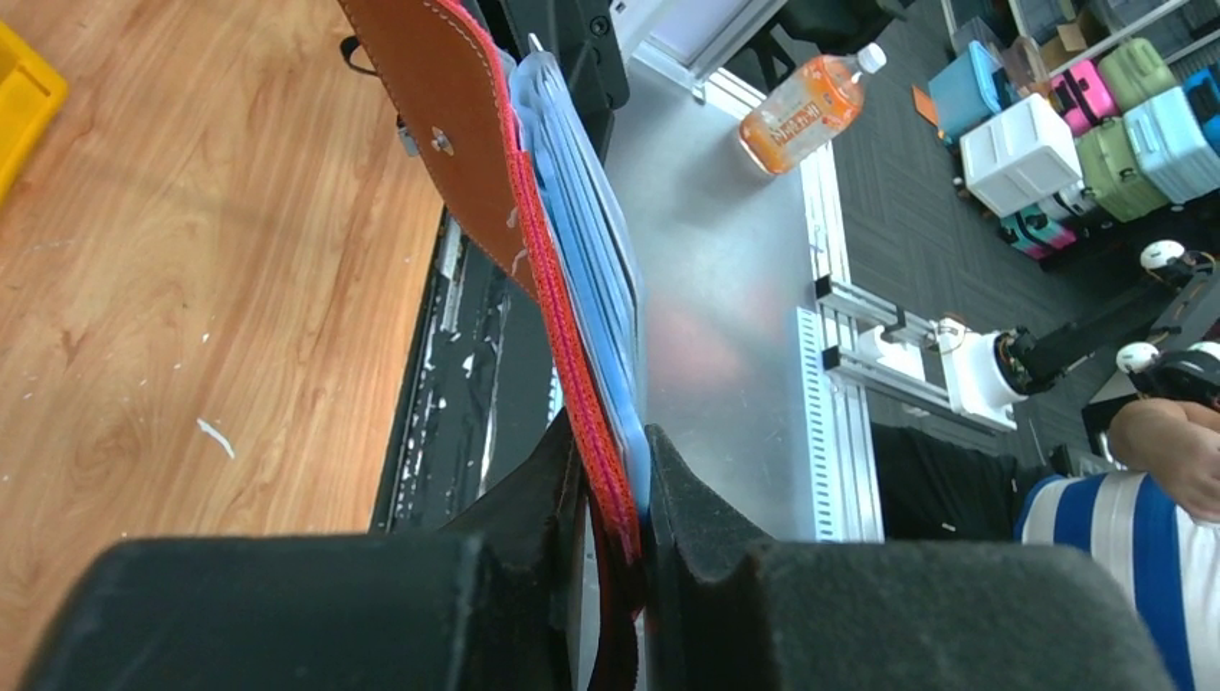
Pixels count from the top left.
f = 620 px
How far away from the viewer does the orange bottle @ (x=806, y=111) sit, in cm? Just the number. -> 79.7
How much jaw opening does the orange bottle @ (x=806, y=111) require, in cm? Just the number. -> 9.7
